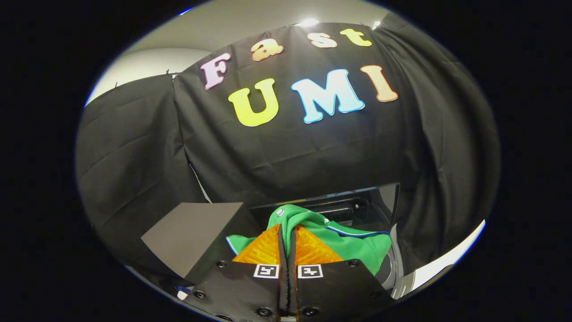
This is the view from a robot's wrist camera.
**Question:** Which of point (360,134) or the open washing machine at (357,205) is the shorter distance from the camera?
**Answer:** the open washing machine at (357,205)

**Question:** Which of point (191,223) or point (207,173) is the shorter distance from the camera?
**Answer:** point (191,223)

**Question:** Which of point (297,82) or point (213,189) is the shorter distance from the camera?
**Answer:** point (297,82)

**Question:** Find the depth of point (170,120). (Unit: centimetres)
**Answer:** about 75.6 cm

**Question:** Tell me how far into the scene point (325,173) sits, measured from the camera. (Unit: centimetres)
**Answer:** about 85.2 cm

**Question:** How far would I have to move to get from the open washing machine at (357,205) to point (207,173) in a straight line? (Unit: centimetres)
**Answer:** about 99.9 cm

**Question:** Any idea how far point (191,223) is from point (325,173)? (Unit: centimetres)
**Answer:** about 73.7 cm

